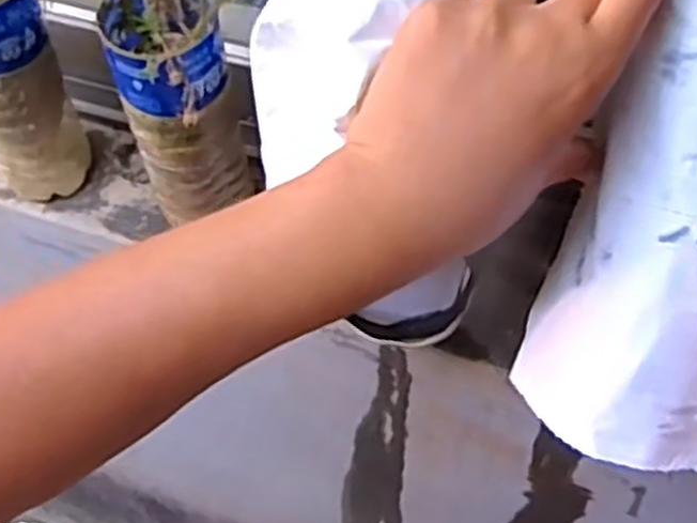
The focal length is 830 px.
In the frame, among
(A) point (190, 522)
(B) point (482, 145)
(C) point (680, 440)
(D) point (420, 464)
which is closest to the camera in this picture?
(B) point (482, 145)

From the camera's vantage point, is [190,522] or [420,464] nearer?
[420,464]

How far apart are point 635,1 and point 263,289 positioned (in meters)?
0.169

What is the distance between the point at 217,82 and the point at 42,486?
9.24 inches

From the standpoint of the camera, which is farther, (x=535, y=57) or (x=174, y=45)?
(x=174, y=45)

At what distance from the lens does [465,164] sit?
0.993ft

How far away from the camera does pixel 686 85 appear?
34.1cm

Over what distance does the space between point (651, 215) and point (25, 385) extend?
259 millimetres

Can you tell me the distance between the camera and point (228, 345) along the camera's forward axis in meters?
0.296

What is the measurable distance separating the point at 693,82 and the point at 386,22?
4.81 inches

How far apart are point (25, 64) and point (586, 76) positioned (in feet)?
1.074

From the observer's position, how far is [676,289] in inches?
14.14

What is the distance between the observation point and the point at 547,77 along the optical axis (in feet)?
1.006

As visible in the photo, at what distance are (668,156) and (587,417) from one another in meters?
0.125

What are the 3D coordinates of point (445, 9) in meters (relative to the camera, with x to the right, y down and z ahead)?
(0.034, -0.090, 0.312)

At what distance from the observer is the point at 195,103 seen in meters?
0.441

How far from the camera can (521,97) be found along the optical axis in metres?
0.303

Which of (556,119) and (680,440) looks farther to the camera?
(680,440)

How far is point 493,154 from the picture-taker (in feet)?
0.998

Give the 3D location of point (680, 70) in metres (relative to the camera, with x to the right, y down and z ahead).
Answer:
(0.129, -0.074, 0.341)

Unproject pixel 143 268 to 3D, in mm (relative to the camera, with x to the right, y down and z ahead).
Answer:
(-74, 3, 296)

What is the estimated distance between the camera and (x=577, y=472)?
56.2 cm

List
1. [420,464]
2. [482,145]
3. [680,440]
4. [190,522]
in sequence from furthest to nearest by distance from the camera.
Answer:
[190,522]
[420,464]
[680,440]
[482,145]
